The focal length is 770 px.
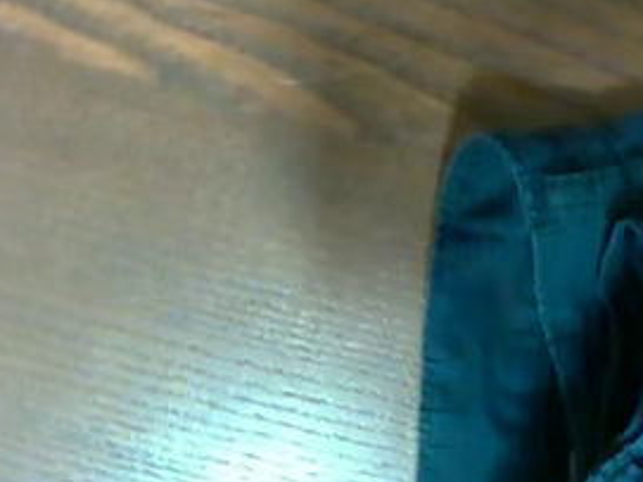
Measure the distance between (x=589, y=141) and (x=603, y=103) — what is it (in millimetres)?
17

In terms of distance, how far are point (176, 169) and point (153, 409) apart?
70 mm

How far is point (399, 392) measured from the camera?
0.23m

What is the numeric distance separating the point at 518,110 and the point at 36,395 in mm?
162

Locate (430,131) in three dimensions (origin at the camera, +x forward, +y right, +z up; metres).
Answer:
(0.229, 0.033, 0.033)

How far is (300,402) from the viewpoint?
23.2 cm

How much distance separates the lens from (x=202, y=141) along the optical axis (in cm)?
23.6

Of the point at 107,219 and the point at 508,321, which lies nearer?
the point at 508,321

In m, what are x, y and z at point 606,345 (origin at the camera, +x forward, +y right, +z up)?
(0.204, 0.079, -0.029)

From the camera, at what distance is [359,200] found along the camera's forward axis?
0.23 meters

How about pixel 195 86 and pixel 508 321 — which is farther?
pixel 195 86

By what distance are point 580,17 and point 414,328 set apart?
0.350ft

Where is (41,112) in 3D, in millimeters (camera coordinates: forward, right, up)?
(241, -78, 37)

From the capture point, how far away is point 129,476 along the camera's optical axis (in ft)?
0.78

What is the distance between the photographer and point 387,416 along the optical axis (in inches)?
9.01

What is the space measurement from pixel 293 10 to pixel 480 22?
2.18 inches

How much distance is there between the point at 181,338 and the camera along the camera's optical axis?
23.6 centimetres

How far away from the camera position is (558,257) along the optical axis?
0.21 metres

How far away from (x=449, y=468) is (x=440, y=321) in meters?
0.04

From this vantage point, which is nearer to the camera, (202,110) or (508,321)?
(508,321)

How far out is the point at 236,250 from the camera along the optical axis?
23.4 centimetres
